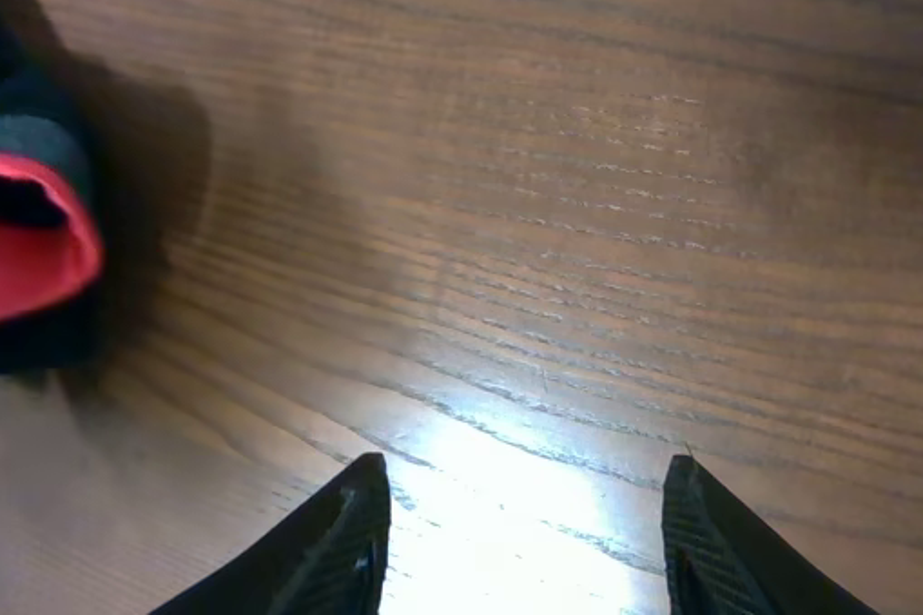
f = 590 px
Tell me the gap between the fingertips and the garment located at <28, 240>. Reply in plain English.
Distance from the fingertips to the garment located at <28, 240>: 25.7 centimetres.
